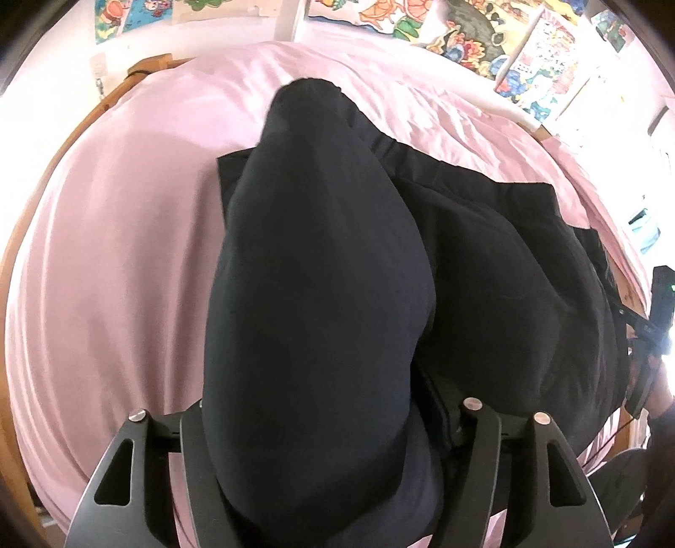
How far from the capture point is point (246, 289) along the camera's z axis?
0.076 meters

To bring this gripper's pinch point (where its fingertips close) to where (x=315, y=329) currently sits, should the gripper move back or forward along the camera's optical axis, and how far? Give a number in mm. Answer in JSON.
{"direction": "back", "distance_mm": 54}

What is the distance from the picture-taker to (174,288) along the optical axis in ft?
0.441

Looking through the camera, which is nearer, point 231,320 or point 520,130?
point 231,320

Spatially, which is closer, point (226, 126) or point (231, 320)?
point (231, 320)

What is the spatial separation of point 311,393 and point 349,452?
0.023m

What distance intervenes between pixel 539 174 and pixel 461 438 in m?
0.599

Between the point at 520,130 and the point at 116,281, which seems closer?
the point at 116,281

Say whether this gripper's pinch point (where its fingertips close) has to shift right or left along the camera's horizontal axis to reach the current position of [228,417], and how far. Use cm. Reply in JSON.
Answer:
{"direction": "left", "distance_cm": 3.1}

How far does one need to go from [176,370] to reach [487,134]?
0.665 metres

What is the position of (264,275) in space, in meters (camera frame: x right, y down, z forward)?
(-0.023, -0.003, 0.079)

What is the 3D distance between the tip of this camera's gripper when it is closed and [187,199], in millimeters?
143

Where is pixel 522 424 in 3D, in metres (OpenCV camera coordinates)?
(0.065, 0.049, 0.064)

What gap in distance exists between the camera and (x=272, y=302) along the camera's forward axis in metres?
0.076

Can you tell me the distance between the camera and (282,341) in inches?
2.83

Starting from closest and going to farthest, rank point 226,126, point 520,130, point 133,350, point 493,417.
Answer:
point 493,417, point 133,350, point 226,126, point 520,130

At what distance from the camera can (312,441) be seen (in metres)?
0.063

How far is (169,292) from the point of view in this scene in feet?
0.433

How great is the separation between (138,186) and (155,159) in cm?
2.8

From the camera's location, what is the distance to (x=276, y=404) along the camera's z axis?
0.064 metres

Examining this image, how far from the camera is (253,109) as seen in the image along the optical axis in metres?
0.222

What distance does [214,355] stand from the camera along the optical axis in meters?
0.070

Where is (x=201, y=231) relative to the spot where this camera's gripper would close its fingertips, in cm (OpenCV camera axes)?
(-9.2, -7.1, 2.4)

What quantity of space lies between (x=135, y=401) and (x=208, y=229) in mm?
121

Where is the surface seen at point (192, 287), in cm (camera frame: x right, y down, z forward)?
(-9.0, 0.2, 14.1)

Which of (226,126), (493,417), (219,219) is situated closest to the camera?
(493,417)
